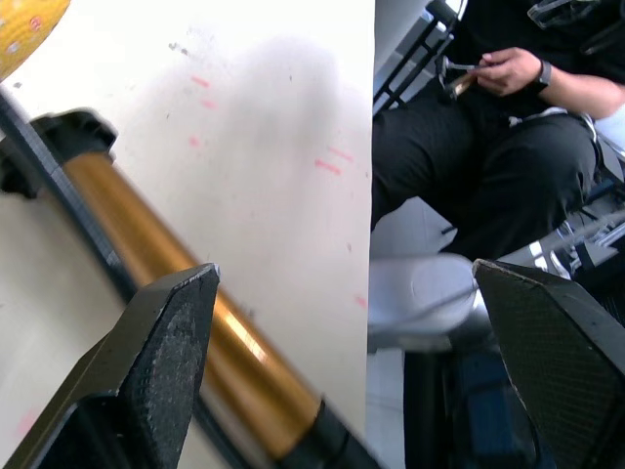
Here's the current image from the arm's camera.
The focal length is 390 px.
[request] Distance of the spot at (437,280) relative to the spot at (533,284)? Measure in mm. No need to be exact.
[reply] Approx. 300 millimeters.
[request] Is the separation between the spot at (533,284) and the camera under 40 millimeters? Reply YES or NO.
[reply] NO.
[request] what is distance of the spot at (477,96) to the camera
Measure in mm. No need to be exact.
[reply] Approx. 869 millimeters.
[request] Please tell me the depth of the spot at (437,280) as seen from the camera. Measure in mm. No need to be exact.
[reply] Approx. 367 millimeters.
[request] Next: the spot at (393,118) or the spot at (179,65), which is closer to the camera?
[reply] The spot at (179,65).
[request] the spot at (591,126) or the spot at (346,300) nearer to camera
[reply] The spot at (346,300).
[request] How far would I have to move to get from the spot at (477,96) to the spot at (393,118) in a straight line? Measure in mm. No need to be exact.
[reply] Approx. 201 millimeters.
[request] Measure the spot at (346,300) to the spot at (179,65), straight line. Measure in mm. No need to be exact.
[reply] Approx. 179 millimeters.
